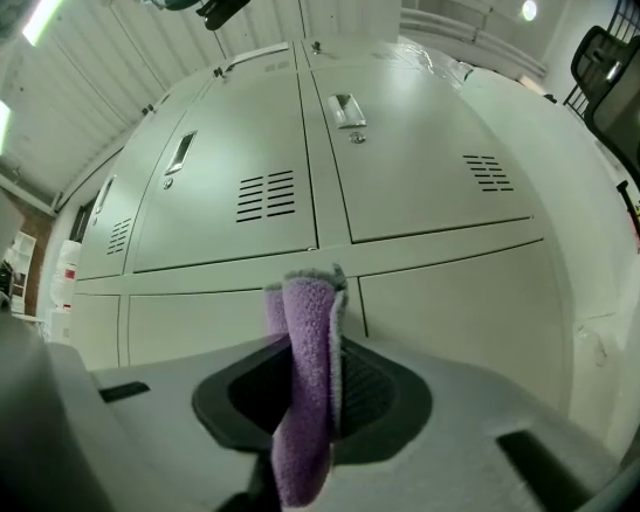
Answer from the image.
Between pixel x=200, y=263 and the folded cloth seen at x=308, y=396, the nearer to the camera turns out to be the folded cloth seen at x=308, y=396.
Measured in 3D, the distance from pixel x=200, y=263 to the folded cloth seen at x=308, y=396 is 16cm.
distance from pixel x=334, y=267 to pixel x=432, y=315 is roughly 9cm
